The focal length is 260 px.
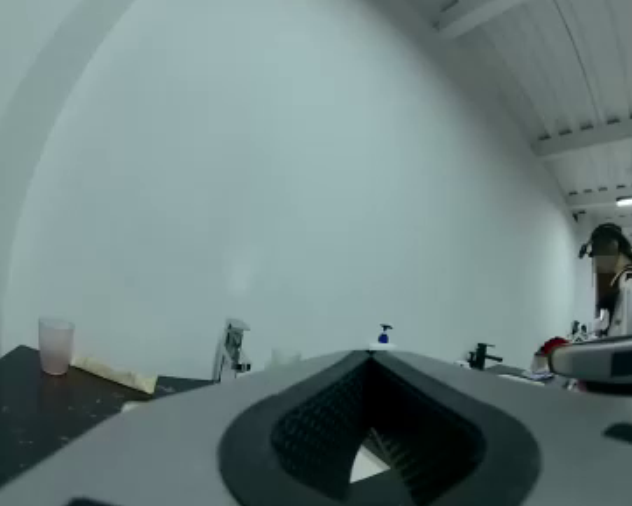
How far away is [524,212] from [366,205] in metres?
1.615

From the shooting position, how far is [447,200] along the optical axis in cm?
113.6

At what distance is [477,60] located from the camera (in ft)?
4.336

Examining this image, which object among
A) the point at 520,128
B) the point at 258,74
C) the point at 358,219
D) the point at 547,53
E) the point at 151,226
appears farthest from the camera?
the point at 520,128

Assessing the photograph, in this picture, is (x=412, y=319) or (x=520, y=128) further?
(x=520, y=128)

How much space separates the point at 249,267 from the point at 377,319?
501 mm

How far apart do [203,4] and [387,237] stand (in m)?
1.005

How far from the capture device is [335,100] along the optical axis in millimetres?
827

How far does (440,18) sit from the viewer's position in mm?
1086

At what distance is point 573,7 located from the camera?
66.6 centimetres

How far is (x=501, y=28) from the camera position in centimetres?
102.6

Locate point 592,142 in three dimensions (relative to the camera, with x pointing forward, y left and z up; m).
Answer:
(1.437, -2.429, 0.922)

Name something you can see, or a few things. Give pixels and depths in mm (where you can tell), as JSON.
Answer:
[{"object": "cup", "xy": [58, 342]}, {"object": "faucet", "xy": [233, 345], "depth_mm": 626}]

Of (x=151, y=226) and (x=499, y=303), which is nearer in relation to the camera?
(x=151, y=226)

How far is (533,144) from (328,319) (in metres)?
2.552

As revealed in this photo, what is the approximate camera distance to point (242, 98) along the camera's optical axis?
2.246 feet

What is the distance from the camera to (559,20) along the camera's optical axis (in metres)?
0.783

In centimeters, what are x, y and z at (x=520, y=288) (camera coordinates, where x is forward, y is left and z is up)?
(161.5, -149.8, -30.7)
